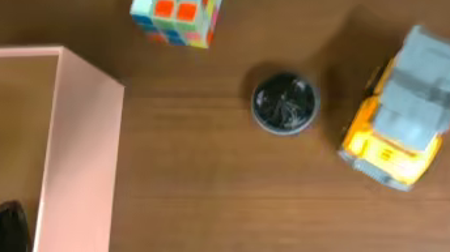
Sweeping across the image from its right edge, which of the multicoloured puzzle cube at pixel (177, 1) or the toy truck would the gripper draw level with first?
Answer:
The toy truck
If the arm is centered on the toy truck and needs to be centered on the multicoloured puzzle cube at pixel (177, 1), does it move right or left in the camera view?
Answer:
Left
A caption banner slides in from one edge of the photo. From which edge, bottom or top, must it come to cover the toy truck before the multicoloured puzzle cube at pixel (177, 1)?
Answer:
Bottom
